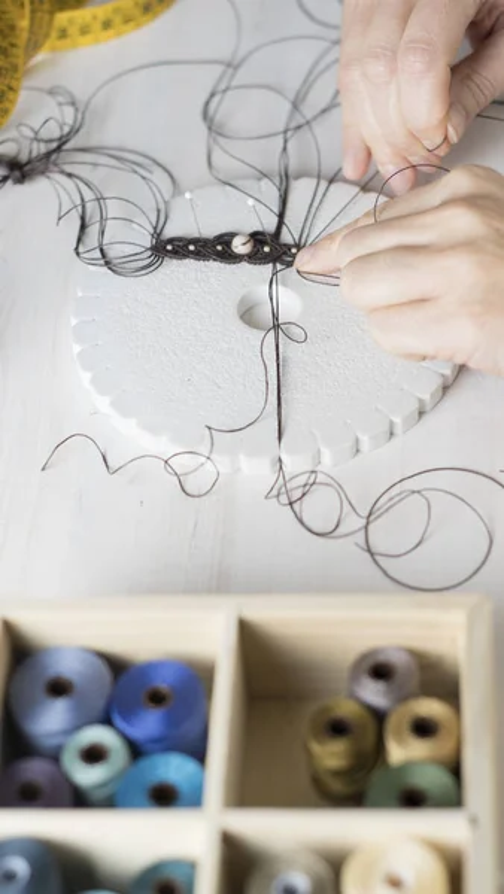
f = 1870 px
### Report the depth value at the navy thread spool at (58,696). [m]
Approximately 0.614 metres.

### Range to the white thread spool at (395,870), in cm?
Approximately 56.3 centimetres.

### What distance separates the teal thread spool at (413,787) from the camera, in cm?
Approximately 58.1 centimetres.

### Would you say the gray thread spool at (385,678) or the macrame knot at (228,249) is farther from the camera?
The macrame knot.

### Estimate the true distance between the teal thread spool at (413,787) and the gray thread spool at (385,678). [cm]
Approximately 4.0 centimetres.

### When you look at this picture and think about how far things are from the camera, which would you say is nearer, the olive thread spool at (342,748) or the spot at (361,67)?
The olive thread spool at (342,748).

